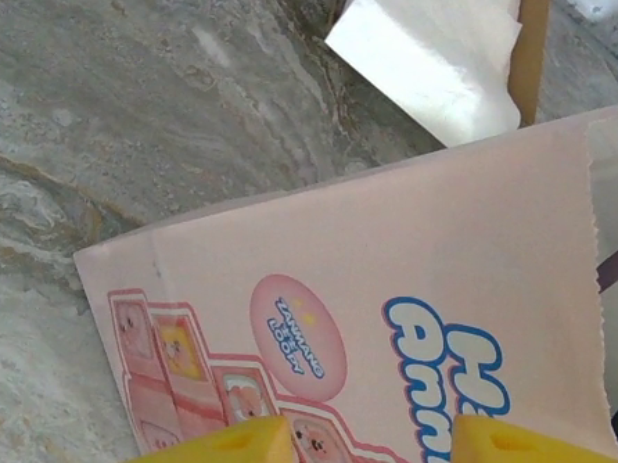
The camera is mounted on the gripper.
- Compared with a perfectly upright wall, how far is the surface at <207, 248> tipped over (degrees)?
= 6
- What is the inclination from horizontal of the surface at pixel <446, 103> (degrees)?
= 30
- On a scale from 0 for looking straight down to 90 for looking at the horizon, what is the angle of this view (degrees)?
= 33
